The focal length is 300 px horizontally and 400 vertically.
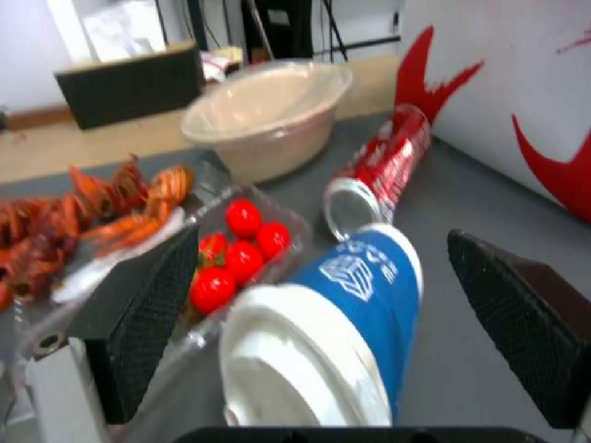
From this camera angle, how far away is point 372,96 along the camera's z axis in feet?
1.727

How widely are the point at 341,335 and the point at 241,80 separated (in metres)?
0.337

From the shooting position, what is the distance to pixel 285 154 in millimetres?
318

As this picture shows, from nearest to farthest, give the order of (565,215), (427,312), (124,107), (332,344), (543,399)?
(543,399) → (332,344) → (427,312) → (565,215) → (124,107)

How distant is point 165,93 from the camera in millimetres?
543

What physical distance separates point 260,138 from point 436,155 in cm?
21.7

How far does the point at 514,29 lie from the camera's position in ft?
0.869

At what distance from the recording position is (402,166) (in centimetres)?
27.3

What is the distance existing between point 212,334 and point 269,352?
0.114 meters

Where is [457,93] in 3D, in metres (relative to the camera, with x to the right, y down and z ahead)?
(0.182, -0.110, 0.338)

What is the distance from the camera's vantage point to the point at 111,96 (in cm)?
53.2

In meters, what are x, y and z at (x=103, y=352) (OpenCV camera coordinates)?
(-0.044, 0.022, 0.068)

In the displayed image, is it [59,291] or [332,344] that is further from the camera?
[59,291]

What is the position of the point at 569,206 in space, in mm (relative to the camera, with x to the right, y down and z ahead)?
(245, -12, 267)

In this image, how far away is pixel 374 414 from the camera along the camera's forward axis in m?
0.111

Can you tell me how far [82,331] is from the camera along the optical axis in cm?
7.0

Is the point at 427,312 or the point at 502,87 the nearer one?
the point at 427,312

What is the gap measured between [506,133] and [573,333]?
0.286 m

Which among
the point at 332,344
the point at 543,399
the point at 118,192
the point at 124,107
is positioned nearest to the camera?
the point at 543,399

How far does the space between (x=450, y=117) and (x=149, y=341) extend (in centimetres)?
37.3

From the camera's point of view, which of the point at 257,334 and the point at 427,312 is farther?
the point at 427,312

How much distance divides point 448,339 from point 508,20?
0.224m

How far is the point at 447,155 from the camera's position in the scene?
361mm
